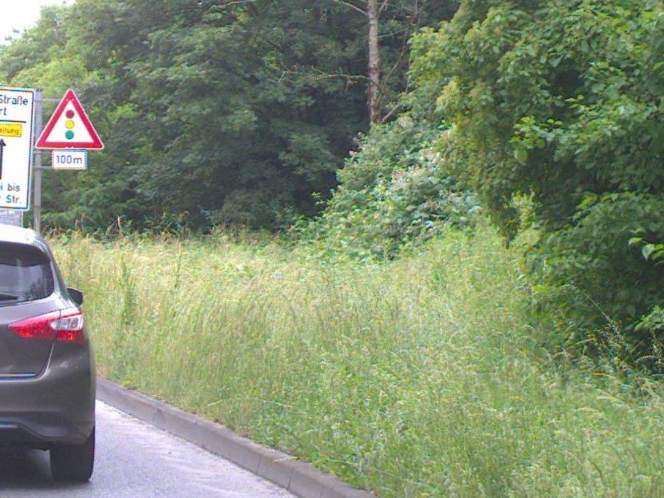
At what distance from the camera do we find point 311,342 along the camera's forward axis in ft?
60.4

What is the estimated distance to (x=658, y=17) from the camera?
18.0m

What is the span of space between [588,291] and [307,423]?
2.60 meters

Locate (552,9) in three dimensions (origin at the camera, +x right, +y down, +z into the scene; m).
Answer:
(1.46, -1.57, 18.14)

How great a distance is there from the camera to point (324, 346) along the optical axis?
18.0m

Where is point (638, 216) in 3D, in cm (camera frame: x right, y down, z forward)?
(190, -20, 1701)

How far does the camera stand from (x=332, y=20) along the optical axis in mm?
53228

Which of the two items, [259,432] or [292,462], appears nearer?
[292,462]

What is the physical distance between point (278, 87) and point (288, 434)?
43.2m

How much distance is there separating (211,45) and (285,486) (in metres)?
36.7

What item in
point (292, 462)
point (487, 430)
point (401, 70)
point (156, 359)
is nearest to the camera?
point (487, 430)

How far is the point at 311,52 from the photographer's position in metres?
54.9

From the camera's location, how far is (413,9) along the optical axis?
183 feet

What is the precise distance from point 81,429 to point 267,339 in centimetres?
424

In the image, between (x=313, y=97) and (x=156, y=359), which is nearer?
(x=156, y=359)

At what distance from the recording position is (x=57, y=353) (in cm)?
1528

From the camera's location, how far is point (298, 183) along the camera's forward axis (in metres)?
53.9

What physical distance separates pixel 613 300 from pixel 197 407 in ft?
12.6

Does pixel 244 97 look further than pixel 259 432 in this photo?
Yes

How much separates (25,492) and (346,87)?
142 feet

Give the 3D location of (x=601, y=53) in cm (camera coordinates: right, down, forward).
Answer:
(171, -124, 1751)

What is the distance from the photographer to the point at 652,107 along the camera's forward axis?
17054 millimetres

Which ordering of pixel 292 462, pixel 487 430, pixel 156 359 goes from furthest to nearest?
pixel 156 359 → pixel 292 462 → pixel 487 430
